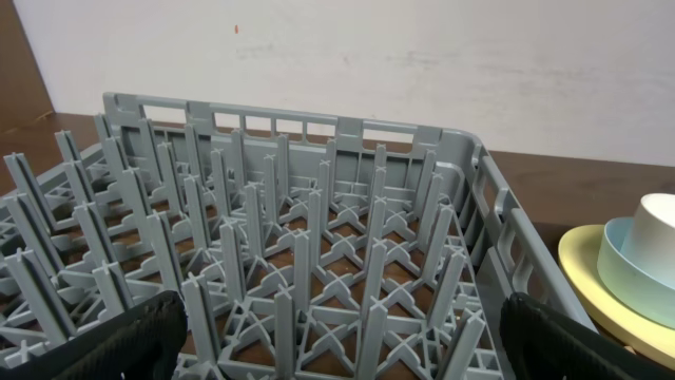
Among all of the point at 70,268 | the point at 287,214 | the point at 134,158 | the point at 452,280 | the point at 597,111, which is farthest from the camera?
the point at 597,111

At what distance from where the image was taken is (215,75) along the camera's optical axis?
0.578 m

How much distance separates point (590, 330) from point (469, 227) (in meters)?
0.305

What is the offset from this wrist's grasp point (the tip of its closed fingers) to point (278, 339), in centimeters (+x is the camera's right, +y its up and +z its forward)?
(-3.7, -5.9, 11.6)

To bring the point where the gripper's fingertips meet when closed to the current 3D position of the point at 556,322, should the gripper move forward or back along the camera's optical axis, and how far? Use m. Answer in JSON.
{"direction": "back", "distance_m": 0.021}

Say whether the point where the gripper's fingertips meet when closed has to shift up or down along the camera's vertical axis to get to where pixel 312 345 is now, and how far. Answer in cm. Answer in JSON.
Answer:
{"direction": "down", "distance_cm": 7.9}

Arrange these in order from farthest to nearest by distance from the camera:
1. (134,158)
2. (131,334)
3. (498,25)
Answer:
(498,25) > (134,158) > (131,334)

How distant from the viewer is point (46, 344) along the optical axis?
241mm

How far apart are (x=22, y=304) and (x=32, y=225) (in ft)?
0.204

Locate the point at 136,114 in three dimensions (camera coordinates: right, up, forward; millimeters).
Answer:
(-268, 100, 447)

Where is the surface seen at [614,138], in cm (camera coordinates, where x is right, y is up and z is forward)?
(47.5, 9.0, 58.8)

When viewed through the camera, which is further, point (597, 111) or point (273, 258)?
point (597, 111)

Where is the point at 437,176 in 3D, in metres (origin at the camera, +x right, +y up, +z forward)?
(0.091, 0.013, 0.323)

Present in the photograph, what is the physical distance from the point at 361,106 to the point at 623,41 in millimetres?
407

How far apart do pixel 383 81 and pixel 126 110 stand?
37.9cm

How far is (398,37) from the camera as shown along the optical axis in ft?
1.738

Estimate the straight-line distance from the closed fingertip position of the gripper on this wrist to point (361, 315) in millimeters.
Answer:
188

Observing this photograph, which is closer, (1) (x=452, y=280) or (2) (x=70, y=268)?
(1) (x=452, y=280)

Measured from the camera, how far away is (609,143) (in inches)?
23.31

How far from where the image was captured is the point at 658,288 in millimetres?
284

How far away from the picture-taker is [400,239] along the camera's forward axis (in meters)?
0.380

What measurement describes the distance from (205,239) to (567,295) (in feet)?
0.945

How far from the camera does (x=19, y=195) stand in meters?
0.250

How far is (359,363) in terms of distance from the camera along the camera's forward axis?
217mm

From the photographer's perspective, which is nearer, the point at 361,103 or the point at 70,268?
the point at 70,268

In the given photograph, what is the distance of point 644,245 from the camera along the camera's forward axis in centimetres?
29.5

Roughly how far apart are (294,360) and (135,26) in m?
0.576
